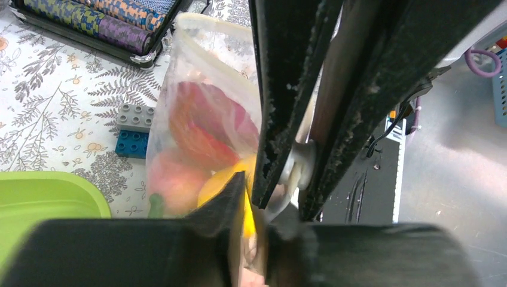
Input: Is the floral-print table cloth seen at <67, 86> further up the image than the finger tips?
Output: yes
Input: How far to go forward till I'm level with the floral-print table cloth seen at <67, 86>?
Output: about 22.4 cm
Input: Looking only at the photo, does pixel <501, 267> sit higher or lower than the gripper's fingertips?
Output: lower
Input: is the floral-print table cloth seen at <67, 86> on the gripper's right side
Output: no
